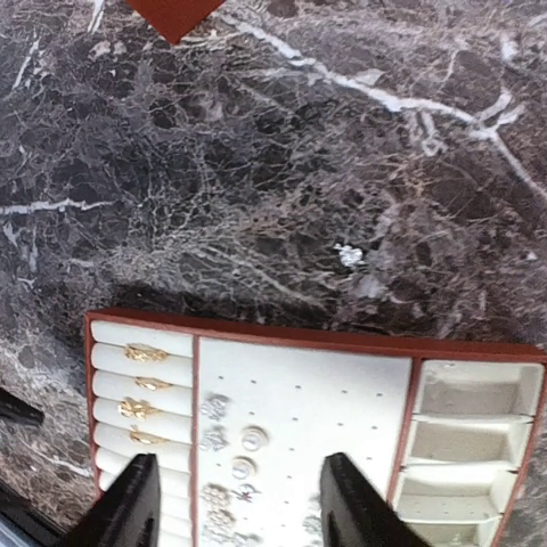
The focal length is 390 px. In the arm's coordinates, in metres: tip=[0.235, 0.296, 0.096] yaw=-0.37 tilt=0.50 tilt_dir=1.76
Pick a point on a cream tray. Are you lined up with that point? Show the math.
Cream tray: at (241, 407)
Going straight down, the gripper lands at: (284, 396)
Gap right in the image ≈ -0.019 m
Gap up in the image ≈ -0.006 m
Image right, in the arm's axes = (cos(yaw), sin(yaw)) = (cos(-0.37), sin(-0.37)) = (0.932, -0.362)
Image up, in the arm's axes = (-sin(yaw), cos(yaw)) = (0.362, 0.932)
Move = gap right × image right + gap up × image up = -0.019 × (0.932, -0.362) + (-0.006) × (0.362, 0.932) = (-0.020, 0.001) m
Goal = tip + move = (0.235, 0.296) + (-0.020, 0.001) = (0.215, 0.297) m
Distance to move = √((-0.020)² + 0.001²) = 0.02002 m
Lined up (within 0.02 m)? 0.02002 ≥ 0.02, so no
